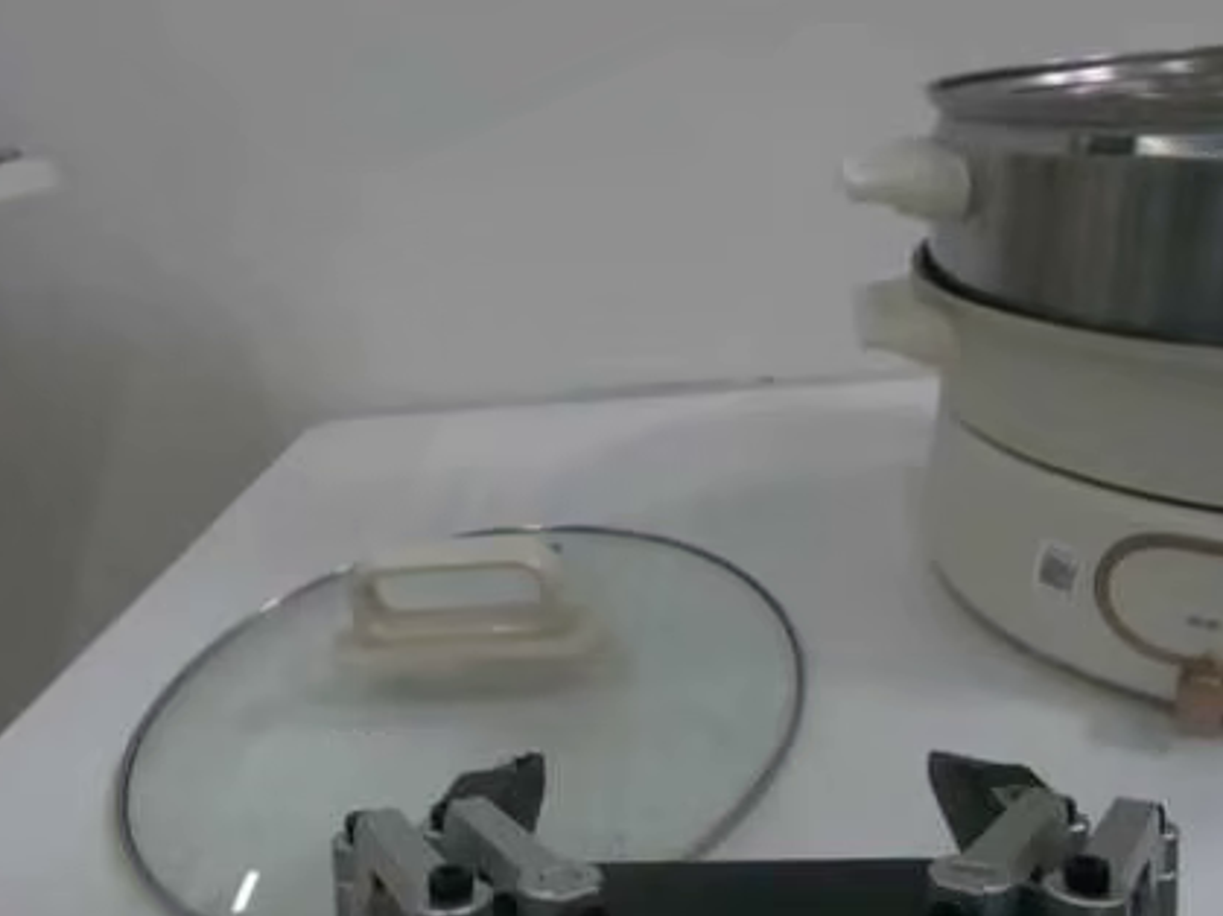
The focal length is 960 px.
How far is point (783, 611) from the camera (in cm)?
44.5
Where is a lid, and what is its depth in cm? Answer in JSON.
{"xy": [366, 695], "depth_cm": 41.8}
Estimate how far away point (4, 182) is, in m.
0.528
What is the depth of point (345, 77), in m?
0.648
